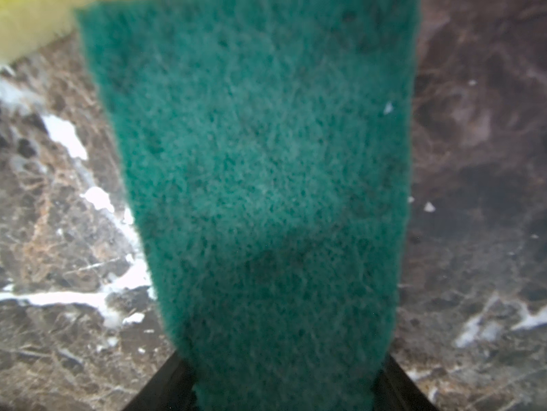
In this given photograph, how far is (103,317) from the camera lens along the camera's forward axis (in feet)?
0.32

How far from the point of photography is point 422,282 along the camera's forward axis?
0.09 metres

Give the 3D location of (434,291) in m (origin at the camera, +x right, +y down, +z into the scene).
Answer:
(0.064, 0.032, 0.090)

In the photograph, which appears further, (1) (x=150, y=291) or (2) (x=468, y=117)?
(1) (x=150, y=291)

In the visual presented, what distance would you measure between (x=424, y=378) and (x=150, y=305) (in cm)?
12.6

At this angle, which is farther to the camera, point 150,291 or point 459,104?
point 150,291

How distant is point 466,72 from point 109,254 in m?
0.13

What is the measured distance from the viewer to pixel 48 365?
106 mm

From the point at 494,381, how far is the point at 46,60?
20.8 centimetres

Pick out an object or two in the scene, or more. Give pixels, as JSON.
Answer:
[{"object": "dark sponge", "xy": [265, 160]}]

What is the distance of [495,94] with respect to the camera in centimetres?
6.9

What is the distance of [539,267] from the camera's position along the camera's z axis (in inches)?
3.37

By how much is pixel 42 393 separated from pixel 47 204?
9.6cm

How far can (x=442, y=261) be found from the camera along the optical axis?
0.282 feet

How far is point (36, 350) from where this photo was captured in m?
0.10

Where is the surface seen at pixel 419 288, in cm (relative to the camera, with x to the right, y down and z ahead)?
(5.8, 3.1, 9.0)

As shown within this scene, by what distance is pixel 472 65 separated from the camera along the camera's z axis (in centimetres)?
6.8
